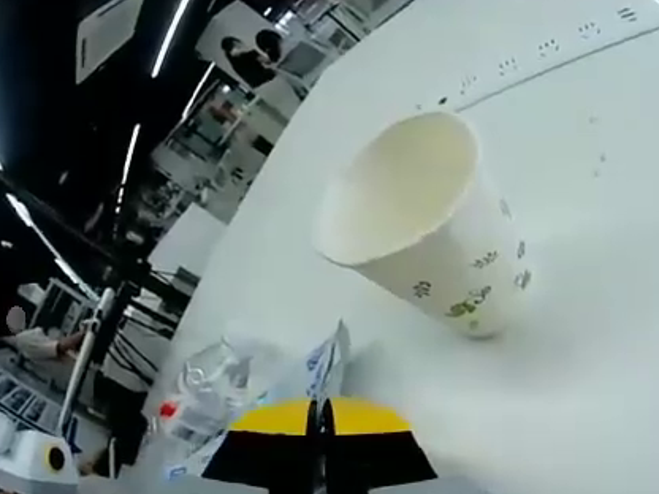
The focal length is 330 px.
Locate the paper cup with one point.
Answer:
(422, 228)

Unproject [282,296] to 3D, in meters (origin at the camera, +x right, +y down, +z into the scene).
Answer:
(-0.044, 0.047, 0.314)

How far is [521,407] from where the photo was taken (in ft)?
0.344

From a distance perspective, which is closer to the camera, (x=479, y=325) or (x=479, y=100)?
(x=479, y=325)

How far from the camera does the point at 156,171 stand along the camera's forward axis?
4.844 meters

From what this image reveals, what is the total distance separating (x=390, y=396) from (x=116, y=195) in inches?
227.41

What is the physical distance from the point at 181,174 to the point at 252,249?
520.0cm

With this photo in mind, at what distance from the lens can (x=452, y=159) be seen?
0.113 m

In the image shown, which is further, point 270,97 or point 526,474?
point 270,97

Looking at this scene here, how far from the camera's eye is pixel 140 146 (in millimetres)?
4647

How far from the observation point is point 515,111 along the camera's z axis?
197 mm

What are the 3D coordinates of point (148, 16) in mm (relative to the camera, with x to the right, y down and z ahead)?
(-2127, -2775, 2870)

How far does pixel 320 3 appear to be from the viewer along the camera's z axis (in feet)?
8.904

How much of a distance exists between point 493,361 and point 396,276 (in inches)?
2.67

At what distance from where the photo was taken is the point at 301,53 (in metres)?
2.444

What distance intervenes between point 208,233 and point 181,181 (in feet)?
11.739

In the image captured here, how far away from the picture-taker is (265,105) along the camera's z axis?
3.795m

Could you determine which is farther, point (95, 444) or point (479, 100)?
point (95, 444)
